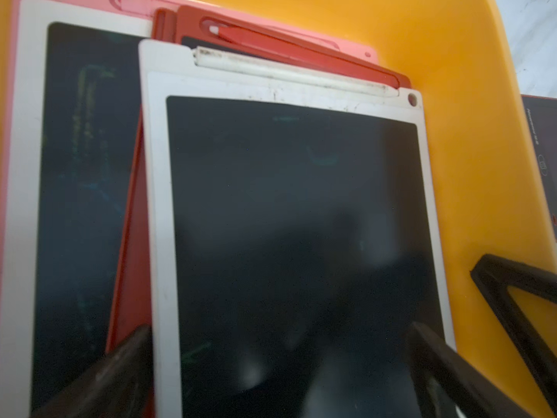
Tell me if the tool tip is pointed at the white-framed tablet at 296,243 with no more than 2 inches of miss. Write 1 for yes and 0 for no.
1
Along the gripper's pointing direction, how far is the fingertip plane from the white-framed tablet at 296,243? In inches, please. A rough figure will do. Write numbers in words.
one inch
